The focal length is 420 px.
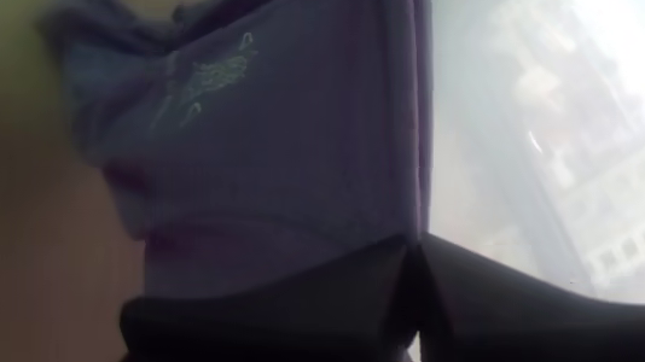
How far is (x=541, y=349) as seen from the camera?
0.117 feet

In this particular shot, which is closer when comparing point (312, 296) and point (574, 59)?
point (312, 296)

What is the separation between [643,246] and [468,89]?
43.6 cm

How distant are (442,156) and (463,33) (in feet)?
0.816

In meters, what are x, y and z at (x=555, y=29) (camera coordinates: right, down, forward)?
(0.394, -0.261, 0.599)

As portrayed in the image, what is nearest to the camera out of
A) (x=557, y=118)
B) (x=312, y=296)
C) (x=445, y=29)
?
(x=312, y=296)

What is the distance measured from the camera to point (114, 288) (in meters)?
0.373

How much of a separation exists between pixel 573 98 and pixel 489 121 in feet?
0.543

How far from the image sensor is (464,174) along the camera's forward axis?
2.479 ft

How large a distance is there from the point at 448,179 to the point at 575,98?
11.45 inches

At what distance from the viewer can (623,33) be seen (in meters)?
0.507

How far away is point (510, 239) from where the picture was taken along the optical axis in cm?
69.0

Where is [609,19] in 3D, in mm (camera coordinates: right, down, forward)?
(461, -262, 523)

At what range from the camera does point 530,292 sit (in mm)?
52

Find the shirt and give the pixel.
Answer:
[319, 135]

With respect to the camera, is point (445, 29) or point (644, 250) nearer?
point (644, 250)

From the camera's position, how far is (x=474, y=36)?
0.722m

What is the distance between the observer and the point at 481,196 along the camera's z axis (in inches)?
28.77
